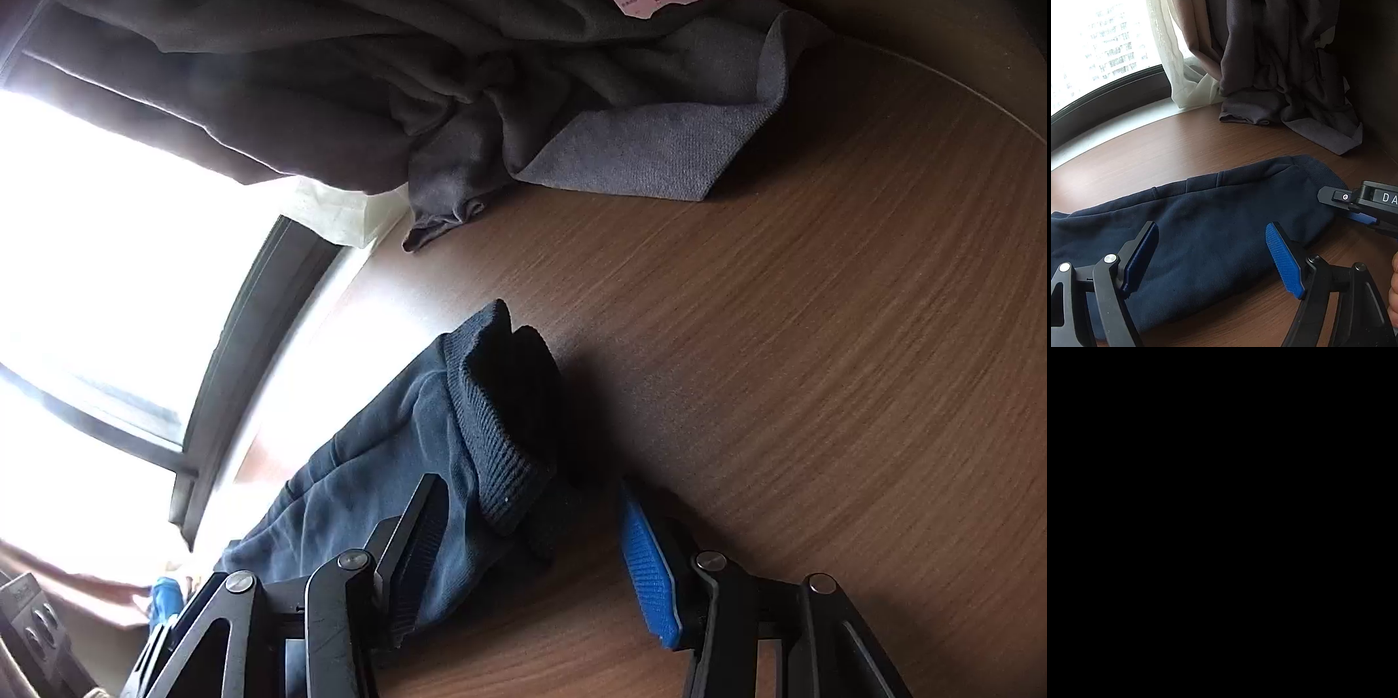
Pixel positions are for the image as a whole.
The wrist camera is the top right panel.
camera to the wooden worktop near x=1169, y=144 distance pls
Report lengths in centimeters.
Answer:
30.0 cm
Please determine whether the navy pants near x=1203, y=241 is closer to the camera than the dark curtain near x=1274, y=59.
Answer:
Yes
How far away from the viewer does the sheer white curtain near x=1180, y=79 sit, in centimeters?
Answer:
32.4 cm
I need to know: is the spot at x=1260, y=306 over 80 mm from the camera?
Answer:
Yes
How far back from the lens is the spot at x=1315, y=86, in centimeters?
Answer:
27.5 cm
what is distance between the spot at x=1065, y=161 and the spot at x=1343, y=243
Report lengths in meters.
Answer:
0.574 m
